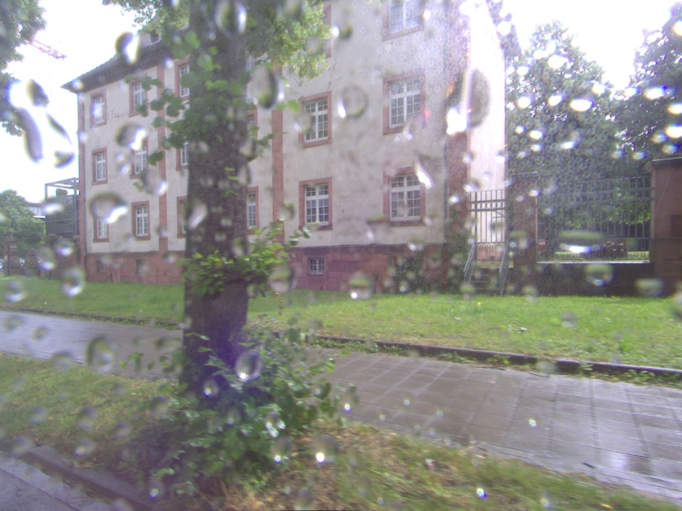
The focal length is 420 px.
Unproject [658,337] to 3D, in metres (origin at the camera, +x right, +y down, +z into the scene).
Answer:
(4.46, 1.11, 6.18)

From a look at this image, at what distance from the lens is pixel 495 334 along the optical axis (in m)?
6.44

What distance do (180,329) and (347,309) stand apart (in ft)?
11.9

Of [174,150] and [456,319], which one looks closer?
[174,150]

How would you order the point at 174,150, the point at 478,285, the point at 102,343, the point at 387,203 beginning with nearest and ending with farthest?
the point at 174,150
the point at 102,343
the point at 478,285
the point at 387,203

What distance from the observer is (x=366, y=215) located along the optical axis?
52.7 feet

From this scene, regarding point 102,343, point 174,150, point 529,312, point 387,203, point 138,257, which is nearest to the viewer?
point 174,150

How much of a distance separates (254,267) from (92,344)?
5.45 m

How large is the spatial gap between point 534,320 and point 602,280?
21.4 ft

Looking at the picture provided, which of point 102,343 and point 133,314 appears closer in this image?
point 102,343

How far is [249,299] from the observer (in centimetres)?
317

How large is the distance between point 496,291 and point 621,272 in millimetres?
3336

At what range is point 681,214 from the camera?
11.7 metres

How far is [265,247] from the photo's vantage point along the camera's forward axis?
3.21m

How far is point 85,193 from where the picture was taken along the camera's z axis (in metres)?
24.9

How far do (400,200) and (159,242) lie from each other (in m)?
13.4

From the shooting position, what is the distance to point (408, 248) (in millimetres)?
15255

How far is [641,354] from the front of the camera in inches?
206

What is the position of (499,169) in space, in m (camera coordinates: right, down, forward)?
(7.47, -3.92, 20.38)

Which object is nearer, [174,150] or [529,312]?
[174,150]

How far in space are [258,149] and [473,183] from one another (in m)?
13.0

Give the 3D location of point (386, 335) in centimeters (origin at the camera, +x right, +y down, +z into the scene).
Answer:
(71, 120, 656)

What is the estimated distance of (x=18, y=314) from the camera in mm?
10403
